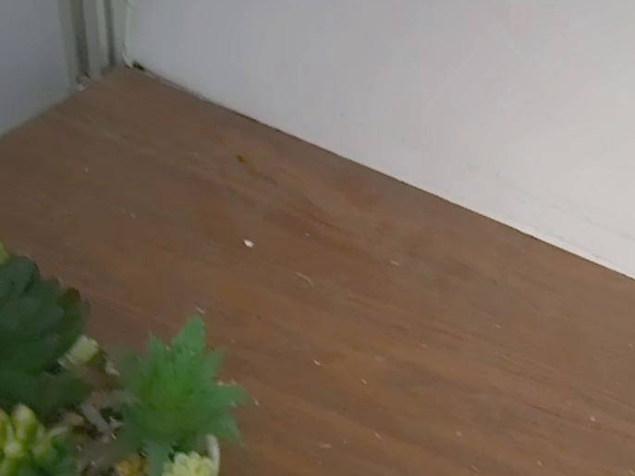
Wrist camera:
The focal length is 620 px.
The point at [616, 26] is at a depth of 17.7 in.
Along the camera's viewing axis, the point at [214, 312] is 15.7 in out.
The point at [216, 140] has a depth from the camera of 21.6 in.
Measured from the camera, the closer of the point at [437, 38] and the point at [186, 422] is the point at [186, 422].
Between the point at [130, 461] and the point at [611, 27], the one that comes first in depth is the point at [130, 461].
